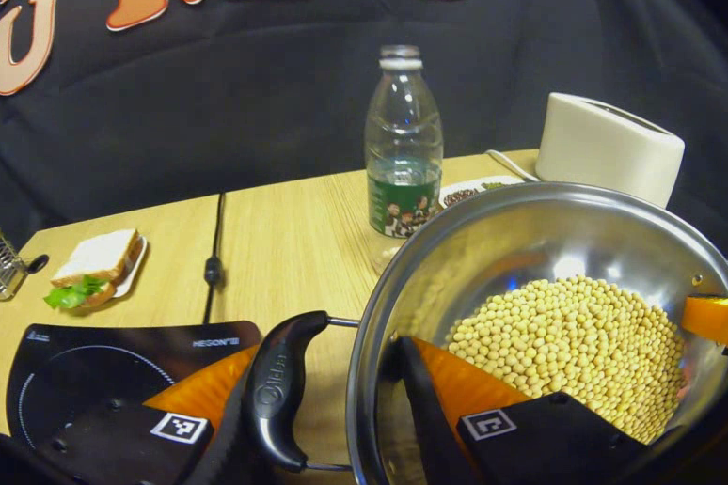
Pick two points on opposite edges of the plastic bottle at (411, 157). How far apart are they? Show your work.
Actual size ≈ 5.8 cm
Endpoints: (365, 159), (442, 157)
Apparent size = √((442 - 365)² + (159 - 157)²) = 77 px
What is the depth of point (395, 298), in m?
0.124
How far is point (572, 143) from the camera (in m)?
0.289
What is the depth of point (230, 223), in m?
0.397
